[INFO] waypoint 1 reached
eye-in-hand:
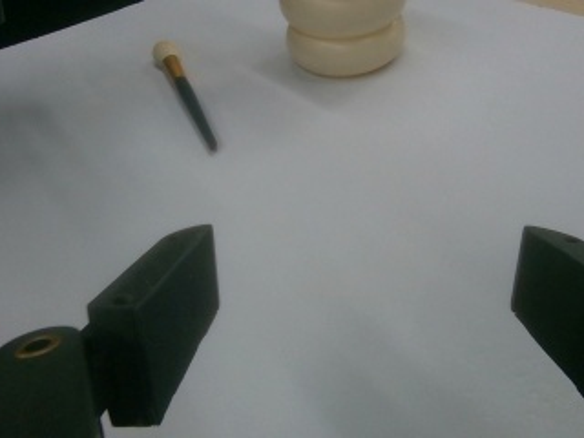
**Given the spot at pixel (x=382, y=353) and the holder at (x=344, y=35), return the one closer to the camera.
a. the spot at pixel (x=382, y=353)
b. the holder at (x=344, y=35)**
a

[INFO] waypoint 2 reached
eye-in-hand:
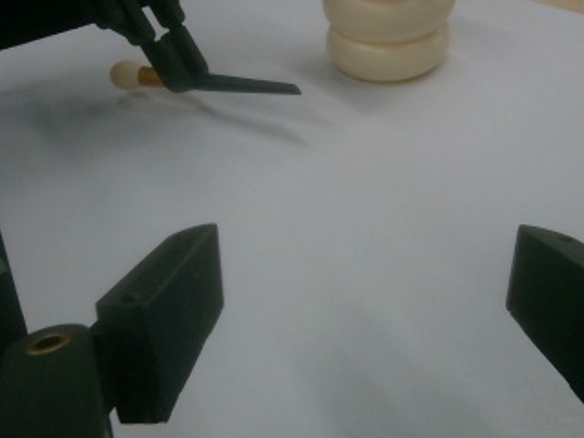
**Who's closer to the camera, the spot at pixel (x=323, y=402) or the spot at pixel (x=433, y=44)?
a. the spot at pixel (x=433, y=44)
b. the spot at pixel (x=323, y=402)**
b

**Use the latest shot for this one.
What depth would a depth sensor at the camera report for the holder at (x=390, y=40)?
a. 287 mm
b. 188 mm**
a

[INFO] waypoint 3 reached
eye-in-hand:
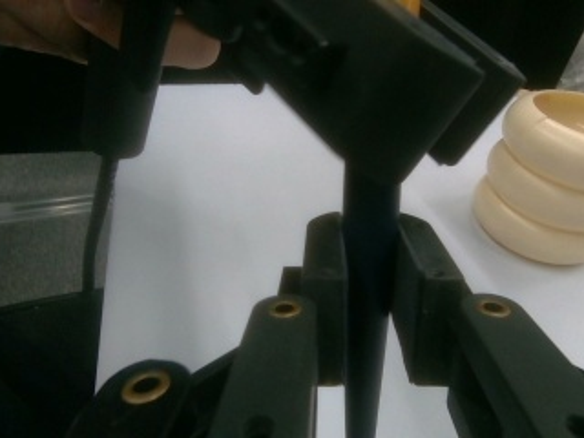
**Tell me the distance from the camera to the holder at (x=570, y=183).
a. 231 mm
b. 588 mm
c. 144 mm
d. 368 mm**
a

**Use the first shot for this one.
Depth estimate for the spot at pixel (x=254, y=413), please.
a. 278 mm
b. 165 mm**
b

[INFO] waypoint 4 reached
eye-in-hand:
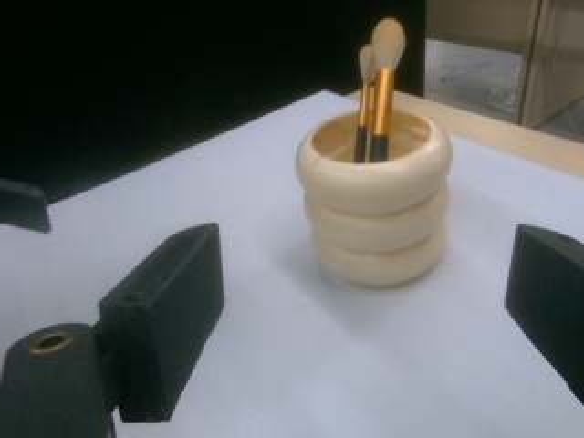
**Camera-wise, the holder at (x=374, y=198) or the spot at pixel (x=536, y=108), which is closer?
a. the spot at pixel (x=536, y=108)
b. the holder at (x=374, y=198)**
b

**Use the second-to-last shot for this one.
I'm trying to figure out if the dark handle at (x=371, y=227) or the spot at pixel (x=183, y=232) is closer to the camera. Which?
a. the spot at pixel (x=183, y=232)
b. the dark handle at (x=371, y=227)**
b

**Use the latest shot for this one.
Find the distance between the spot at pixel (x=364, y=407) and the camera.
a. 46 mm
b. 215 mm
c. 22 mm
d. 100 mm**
b

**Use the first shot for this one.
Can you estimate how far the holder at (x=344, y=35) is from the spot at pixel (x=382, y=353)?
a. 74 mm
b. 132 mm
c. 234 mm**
c

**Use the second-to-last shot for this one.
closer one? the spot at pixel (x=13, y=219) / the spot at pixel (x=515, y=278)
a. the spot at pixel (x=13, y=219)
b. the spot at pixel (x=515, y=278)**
b

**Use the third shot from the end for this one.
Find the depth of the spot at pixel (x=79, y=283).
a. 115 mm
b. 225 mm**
b

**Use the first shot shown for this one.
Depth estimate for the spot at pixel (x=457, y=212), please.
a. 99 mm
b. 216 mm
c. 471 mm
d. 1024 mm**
b

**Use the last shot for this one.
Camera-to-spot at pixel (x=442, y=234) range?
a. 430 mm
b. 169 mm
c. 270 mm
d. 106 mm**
c

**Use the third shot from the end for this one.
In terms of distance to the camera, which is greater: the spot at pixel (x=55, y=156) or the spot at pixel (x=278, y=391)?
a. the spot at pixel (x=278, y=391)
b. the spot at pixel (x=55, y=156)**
b

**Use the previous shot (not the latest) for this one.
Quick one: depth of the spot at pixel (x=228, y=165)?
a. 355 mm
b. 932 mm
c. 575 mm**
a

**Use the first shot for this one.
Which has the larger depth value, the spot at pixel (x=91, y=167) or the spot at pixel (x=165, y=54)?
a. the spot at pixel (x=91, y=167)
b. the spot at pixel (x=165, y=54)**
b

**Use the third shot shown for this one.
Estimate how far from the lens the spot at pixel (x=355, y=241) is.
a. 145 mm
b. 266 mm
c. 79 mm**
c

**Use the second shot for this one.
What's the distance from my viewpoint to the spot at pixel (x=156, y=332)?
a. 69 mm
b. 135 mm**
a

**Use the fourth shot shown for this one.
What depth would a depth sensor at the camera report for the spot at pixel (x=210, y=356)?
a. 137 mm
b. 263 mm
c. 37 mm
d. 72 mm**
b

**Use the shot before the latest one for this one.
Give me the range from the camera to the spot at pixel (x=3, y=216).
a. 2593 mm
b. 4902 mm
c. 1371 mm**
c

